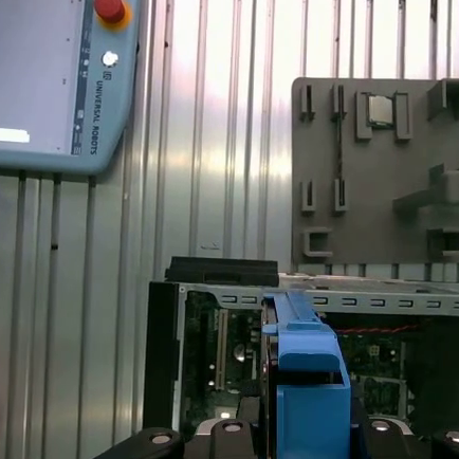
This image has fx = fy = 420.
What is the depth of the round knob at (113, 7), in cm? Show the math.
Real size ≈ 3.1 cm
Opposite edges: (94, 7), (125, 7)
Apparent size = 125 - 94 = 31 px
Depth = focal length * real size / apparent size = 420 * 3.1 / 31 = 42.0 cm
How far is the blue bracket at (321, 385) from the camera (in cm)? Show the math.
Real size ≈ 2.1 cm
Opposite edges: (277, 390), (349, 383)
Apparent size = sqrt((349 - 277)^2 + (390 - 383)^2) = 72 px
Depth = focal length * real size / apparent size = 420 * 2.1 / 72 = 12.2 cm
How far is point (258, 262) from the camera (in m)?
0.35
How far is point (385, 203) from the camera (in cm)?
49.2
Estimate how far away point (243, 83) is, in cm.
49.6
